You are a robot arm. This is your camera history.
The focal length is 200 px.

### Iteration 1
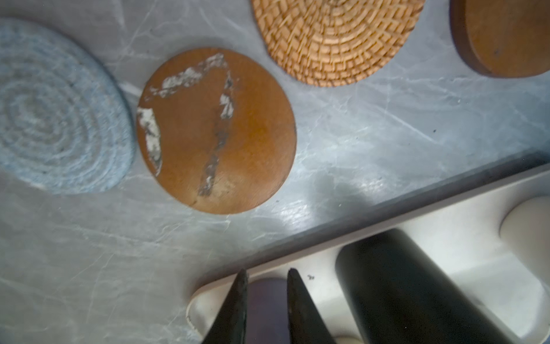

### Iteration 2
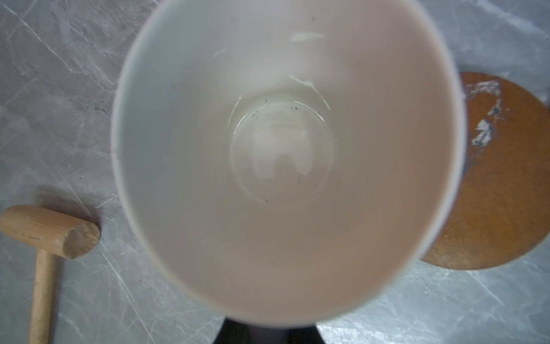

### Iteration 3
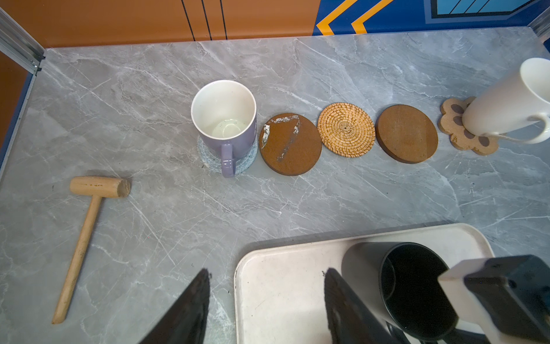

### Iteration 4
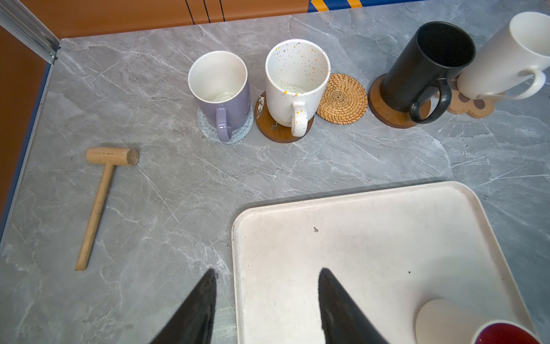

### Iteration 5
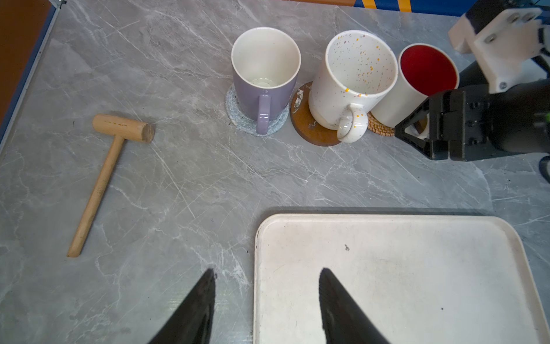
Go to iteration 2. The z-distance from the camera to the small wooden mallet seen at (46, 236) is 14.4 cm.
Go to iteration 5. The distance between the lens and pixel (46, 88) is 29.5 cm.
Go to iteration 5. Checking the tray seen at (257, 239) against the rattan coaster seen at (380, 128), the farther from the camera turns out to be the rattan coaster.
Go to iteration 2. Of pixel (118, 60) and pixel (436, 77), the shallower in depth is pixel (436, 77).
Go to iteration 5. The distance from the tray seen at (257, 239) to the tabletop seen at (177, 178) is 14.2 cm.
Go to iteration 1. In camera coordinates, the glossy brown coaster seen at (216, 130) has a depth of 13.3 cm.
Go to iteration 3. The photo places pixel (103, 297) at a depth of 26.0 cm.
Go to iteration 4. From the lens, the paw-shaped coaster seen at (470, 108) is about 36.7 cm away.
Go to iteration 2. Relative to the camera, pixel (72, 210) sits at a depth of 17.3 cm.
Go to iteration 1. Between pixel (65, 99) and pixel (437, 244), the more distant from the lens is pixel (437, 244).
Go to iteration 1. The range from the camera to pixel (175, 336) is 22.1 cm.
